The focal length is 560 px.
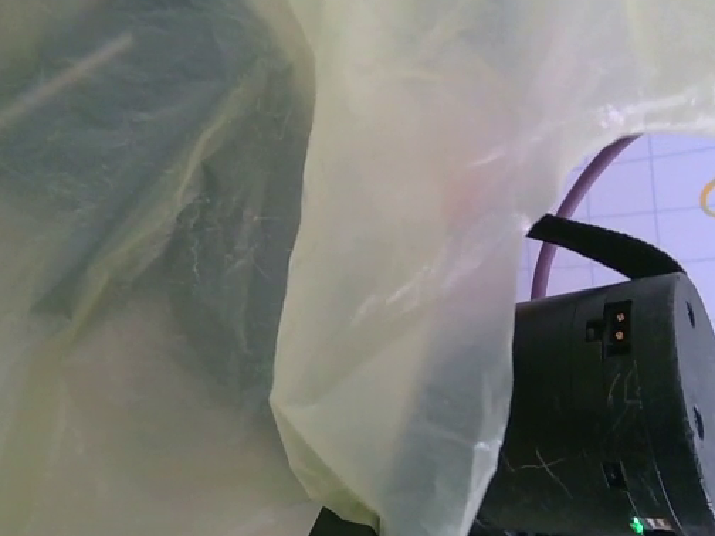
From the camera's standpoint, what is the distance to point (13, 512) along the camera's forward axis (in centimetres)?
18.7

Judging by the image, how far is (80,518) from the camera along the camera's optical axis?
20.1 centimetres

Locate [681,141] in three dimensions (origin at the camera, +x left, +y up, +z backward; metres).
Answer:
(-0.425, 0.166, -0.714)

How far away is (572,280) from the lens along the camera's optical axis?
76.6 centimetres

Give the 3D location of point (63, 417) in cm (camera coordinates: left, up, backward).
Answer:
(10.8, -5.5, -20.4)

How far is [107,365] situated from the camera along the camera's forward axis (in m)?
0.216

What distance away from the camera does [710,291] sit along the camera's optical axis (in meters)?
0.693

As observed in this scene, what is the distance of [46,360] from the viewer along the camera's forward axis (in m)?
0.202

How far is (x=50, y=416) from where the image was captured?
0.660ft

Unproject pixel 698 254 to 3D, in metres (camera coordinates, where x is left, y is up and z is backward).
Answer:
(-0.441, 0.018, -0.700)

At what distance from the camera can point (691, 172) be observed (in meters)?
0.707

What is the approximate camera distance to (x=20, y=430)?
0.630 ft
